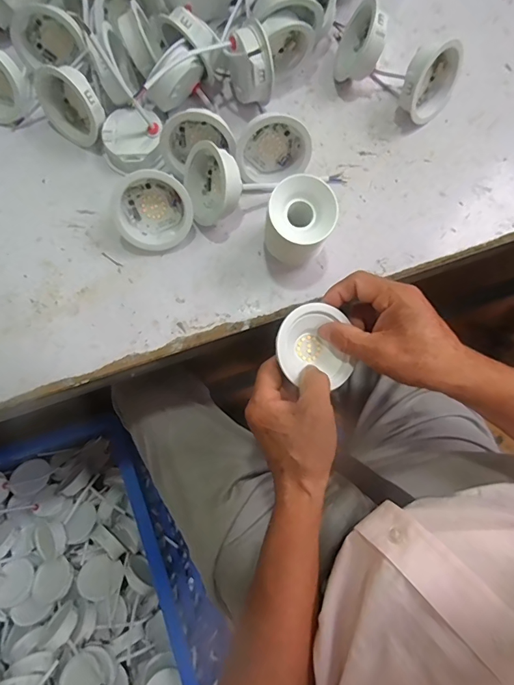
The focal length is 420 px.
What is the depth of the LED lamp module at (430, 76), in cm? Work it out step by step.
Opposite edges: (449, 40), (419, 125)
True size ≈ 8.9 cm
Size in the image = √((449 − 419)² + (125 − 40)²) = 90 px
Depth = focal length × true size / size in the image = 420 × 8.9 / 90 = 41.5 cm
